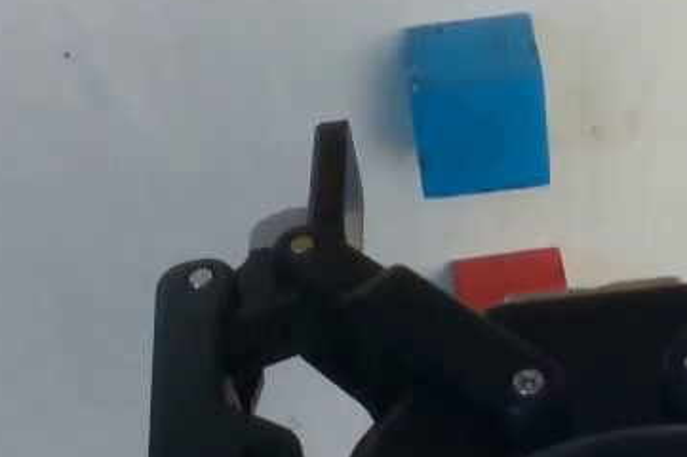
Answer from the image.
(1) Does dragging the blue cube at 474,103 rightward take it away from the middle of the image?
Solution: yes
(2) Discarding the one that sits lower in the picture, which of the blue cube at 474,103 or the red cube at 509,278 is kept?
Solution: the blue cube
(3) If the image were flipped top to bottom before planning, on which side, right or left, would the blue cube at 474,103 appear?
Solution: right
